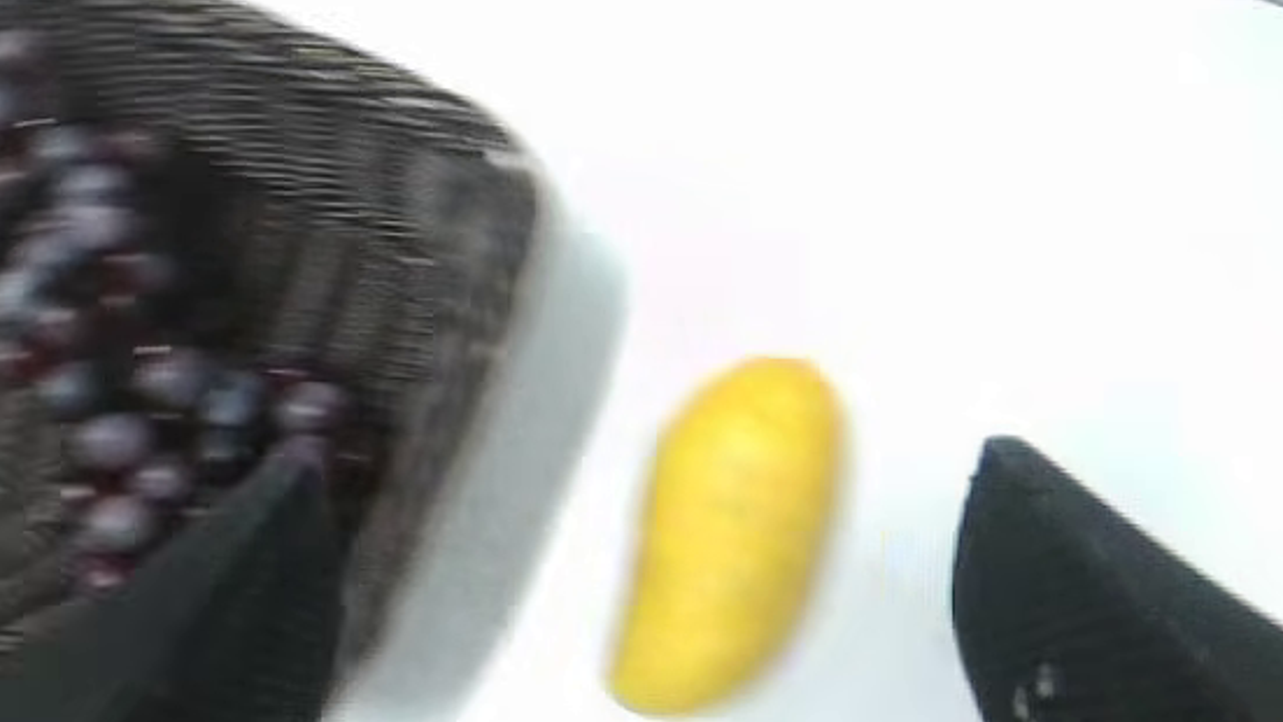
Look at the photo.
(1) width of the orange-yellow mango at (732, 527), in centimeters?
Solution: 6.0
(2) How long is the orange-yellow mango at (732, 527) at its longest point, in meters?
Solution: 0.112
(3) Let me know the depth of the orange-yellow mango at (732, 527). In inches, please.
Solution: 13.6
